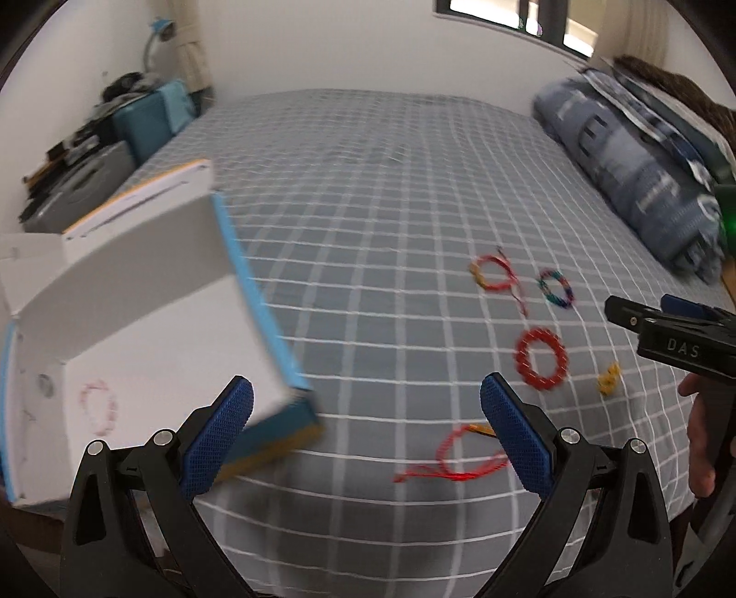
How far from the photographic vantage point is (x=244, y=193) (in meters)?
0.485

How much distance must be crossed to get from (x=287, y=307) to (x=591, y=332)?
15.16 inches

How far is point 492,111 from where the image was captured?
0.835 meters

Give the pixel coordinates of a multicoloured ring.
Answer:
(557, 288)

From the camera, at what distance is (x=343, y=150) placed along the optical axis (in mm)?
623

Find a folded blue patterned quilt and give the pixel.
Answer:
(644, 183)

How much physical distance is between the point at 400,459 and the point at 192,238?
300mm

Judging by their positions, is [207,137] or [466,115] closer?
[207,137]

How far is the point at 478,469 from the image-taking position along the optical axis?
0.195 meters

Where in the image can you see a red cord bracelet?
(460,455)

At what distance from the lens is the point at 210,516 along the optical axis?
0.529 ft

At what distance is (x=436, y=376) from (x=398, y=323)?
7.0 cm

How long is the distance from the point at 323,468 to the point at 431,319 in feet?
0.602

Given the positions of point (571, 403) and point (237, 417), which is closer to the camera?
point (237, 417)

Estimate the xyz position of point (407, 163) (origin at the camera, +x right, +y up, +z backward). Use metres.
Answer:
(0.094, 0.312, -0.580)

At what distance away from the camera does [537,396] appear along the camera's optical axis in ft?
0.782

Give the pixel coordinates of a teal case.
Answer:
[152,115]

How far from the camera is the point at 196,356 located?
0.258 meters

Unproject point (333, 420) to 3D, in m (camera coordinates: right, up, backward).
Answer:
(-0.029, -0.103, -0.230)

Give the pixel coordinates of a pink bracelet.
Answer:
(99, 406)

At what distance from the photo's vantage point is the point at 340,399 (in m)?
0.242

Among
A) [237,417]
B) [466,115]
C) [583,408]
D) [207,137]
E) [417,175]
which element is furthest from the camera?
[466,115]

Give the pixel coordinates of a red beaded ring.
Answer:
(541,359)
